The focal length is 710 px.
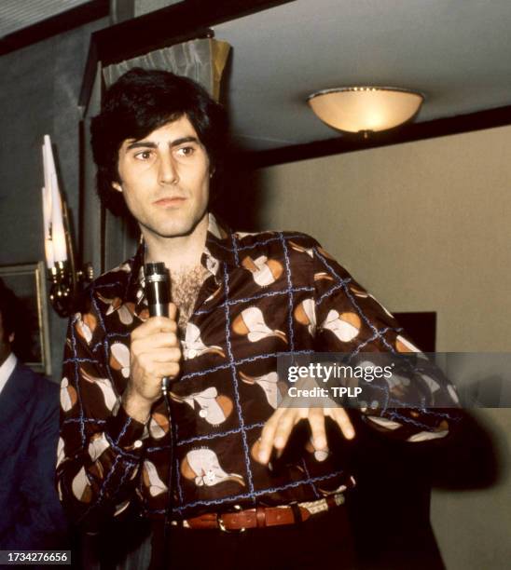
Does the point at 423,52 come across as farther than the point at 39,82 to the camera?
No

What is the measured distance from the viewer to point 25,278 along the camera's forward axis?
309 cm

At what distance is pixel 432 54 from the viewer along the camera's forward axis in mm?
2264

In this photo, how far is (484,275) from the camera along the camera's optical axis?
9.51 feet

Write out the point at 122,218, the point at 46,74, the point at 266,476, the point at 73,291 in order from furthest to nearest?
1. the point at 46,74
2. the point at 73,291
3. the point at 122,218
4. the point at 266,476

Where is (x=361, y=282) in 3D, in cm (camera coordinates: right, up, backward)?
(51, 1, -343)

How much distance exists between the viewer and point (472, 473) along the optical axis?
298 cm

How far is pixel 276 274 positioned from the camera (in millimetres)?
1341

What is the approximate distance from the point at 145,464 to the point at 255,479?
209mm

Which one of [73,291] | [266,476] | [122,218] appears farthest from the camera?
[73,291]

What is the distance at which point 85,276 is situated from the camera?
2.46 metres

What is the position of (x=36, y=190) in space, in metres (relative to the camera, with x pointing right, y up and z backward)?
(-0.95, 0.41, -3.07)

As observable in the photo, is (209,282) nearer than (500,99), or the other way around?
(209,282)

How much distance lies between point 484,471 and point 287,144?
189 centimetres

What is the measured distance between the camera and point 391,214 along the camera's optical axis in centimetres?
328

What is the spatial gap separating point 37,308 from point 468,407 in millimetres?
1848

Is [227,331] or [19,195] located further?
[19,195]

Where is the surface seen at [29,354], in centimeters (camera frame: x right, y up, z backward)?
(-97, -30, -302)

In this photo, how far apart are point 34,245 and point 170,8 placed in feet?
5.06

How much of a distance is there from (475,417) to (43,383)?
74.9 inches

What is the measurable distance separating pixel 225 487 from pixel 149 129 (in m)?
0.70

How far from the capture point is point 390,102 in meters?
2.62

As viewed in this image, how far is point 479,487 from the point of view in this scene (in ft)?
9.66
